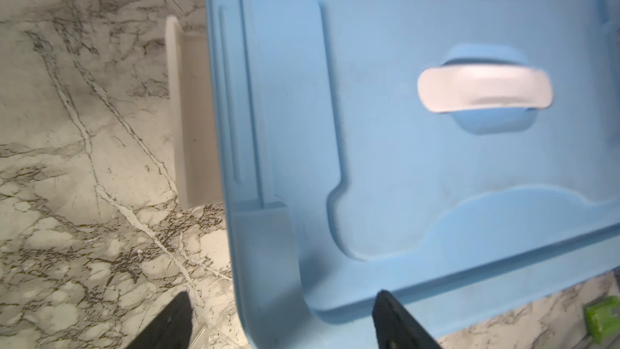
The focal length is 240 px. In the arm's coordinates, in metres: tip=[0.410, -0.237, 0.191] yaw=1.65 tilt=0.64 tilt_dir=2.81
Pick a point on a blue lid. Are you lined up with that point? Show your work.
Blue lid: pixel (459, 209)
Where the gripper would land if lowered vertically: (275, 300)
Offset right in the image ≈ 0.104 m
Offset up in the image ≈ 0.034 m
Image right, in the arm's axes = (cos(yaw), sin(yaw)) = (cos(1.65), sin(1.65)) = (-0.079, 0.997)
Image up, in the arm's axes = (-sin(yaw), cos(yaw)) = (-0.997, -0.079)
Move = offset right × image right + offset up × image up = 0.104 × (-0.079, 0.997) + 0.034 × (-0.997, -0.079) = (-0.042, 0.101) m
Target = tip + move = (0.410, -0.237) + (-0.042, 0.101) = (0.368, -0.136) m
Length of the move = √((-0.042)² + 0.101²) = 0.109 m
Lined up (within 0.02 m)? 0.109 ≥ 0.02, so no
